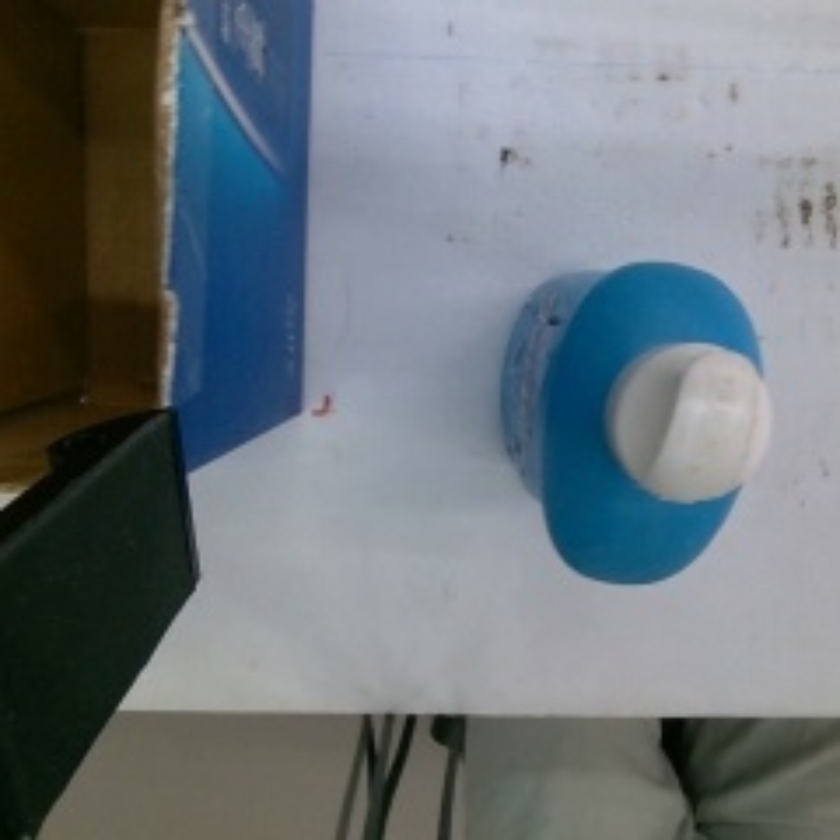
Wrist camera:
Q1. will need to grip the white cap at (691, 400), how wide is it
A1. 3 centimetres

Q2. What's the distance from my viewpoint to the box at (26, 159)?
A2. 28 centimetres

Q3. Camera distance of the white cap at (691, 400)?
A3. 15 centimetres

